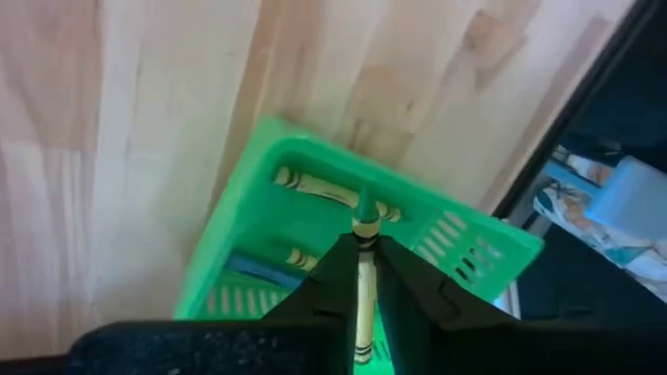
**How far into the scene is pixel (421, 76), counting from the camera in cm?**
15.6

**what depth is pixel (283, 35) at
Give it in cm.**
12.4

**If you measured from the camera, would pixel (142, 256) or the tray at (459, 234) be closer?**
pixel (142, 256)

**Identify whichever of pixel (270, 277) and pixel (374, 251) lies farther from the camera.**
pixel (270, 277)

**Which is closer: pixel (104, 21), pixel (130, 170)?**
pixel (104, 21)

